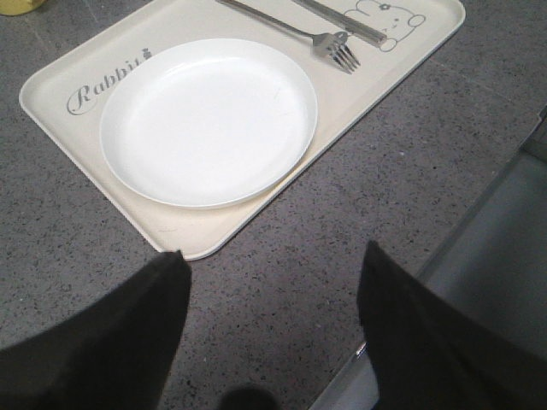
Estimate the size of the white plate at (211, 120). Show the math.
Physical span ≈ 18.2 cm
Edge pixels: (101, 123), (315, 123)
Span in the image = 315 − 101 = 214 px
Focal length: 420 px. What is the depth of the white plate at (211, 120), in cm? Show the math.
Depth = focal length × physical span / span in the image = 420 × 18.2 / 214 = 35.7 cm
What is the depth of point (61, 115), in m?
0.39
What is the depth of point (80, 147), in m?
0.37
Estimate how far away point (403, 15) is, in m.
0.43
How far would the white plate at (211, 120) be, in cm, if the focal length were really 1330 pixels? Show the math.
Depth = focal length × physical span / span in the image = 1330 × 18.2 / 214 = 113.1 cm
